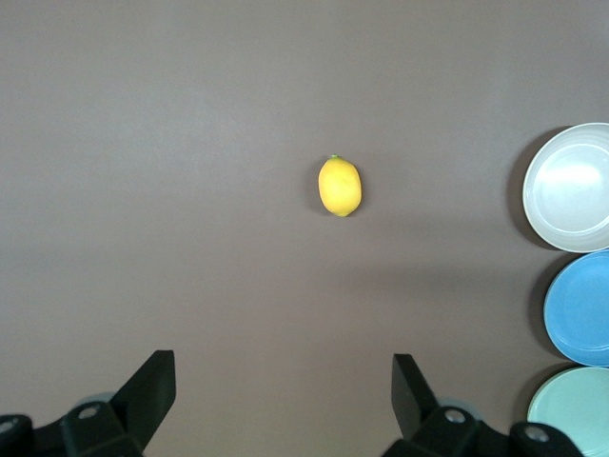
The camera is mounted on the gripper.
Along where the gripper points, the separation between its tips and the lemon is 0.38 meters.
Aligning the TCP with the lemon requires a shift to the right.
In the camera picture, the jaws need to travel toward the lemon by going up.
